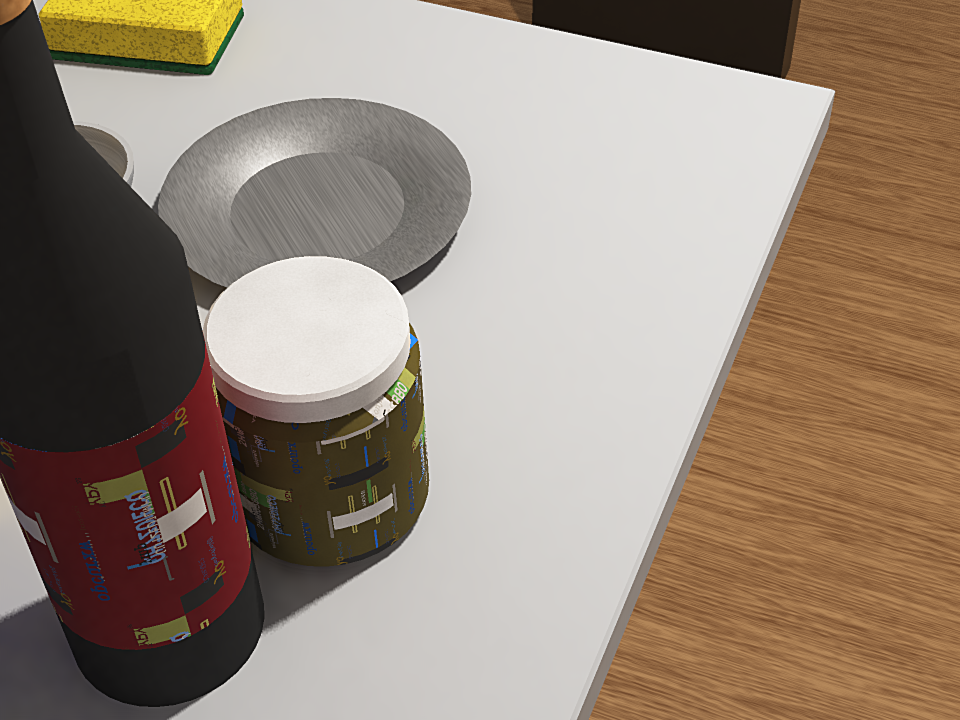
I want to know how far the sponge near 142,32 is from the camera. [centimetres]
About 82 centimetres.

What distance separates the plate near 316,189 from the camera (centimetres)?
That's 75 centimetres.

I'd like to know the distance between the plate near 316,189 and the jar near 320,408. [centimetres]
They're about 26 centimetres apart.

